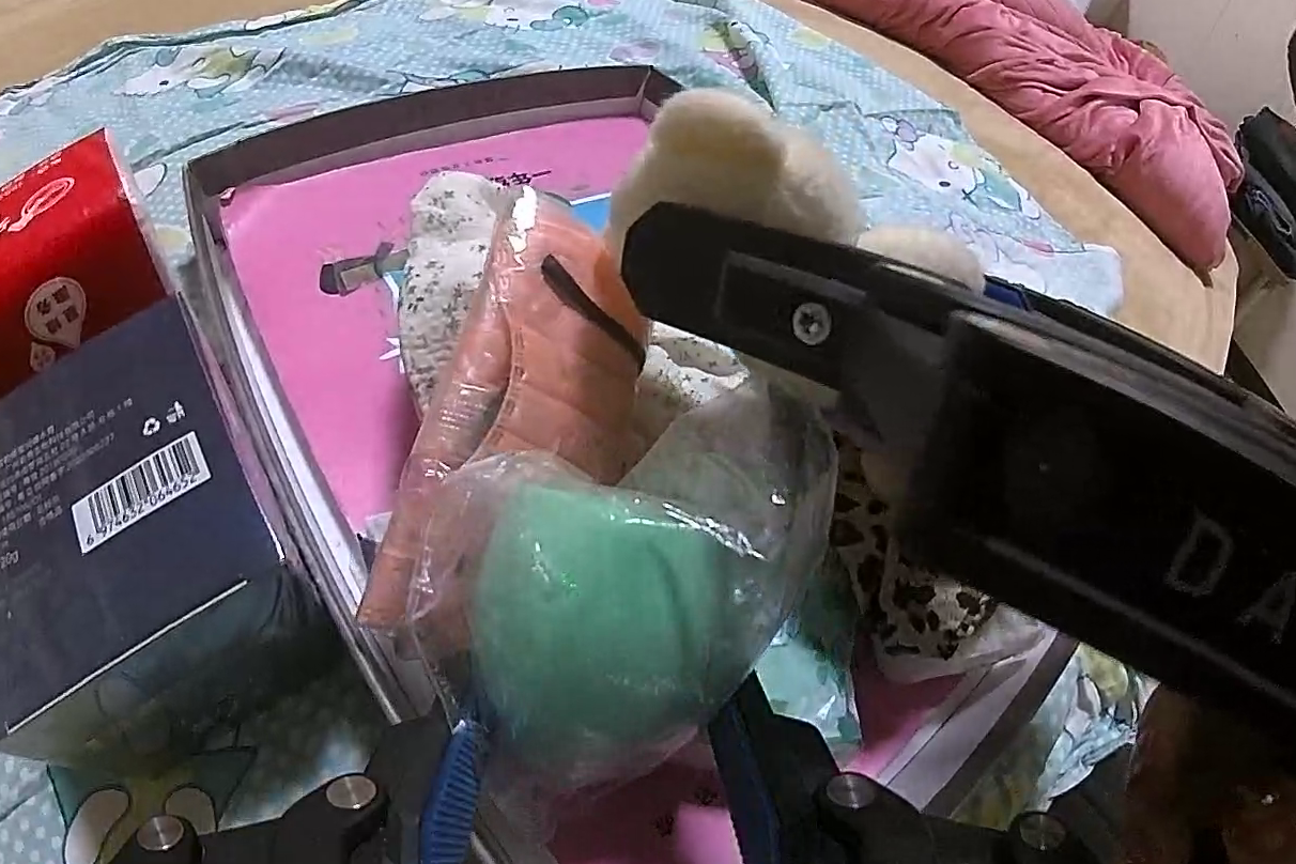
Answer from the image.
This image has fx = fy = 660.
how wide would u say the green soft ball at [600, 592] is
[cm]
approximately 3.5 centimeters

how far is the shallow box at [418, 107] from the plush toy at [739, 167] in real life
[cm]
approximately 21.2 centimeters

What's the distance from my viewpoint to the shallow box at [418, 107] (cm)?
approximately 23.3 centimeters

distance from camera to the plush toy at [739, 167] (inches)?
approximately 3.3 inches

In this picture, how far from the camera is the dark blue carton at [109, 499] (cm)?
approximately 9.4 centimeters

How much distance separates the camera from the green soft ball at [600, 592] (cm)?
approximately 8.7 centimeters

